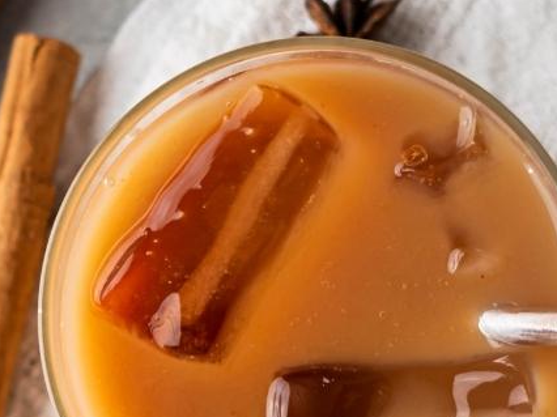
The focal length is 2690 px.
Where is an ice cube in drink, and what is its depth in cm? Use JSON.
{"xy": [217, 222], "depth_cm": 40.3}
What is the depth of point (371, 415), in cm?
39.9
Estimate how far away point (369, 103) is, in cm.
40.9
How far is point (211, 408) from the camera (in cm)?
40.8
